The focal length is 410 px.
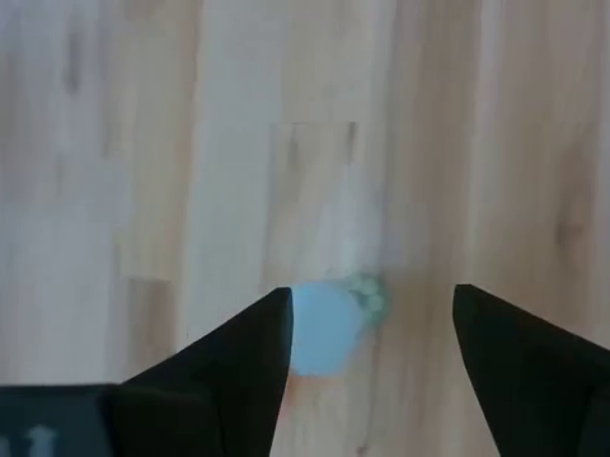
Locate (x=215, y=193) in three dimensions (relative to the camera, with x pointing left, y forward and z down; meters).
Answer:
(0.043, 0.201, -0.017)

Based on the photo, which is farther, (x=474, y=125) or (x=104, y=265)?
(x=104, y=265)

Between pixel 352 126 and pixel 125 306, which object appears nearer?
pixel 352 126

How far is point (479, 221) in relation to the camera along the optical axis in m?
0.16

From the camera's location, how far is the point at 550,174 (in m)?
0.15

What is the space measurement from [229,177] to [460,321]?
13.3cm

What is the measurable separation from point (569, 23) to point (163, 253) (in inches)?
7.96

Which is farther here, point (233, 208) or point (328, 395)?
point (233, 208)

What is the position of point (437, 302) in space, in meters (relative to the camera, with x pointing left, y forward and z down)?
(-0.053, 0.161, 0.030)

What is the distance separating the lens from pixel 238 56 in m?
0.20

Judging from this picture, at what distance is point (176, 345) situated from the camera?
0.20 meters

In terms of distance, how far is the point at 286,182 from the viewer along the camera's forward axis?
18.8cm

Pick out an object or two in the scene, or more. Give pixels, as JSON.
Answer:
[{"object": "white-capped medicine bottle", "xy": [324, 328]}]

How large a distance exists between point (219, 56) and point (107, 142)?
0.254 feet

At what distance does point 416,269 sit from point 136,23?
192mm

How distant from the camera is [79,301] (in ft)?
0.75

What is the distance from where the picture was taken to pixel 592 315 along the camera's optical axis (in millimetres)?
141

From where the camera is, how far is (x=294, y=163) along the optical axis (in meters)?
0.19
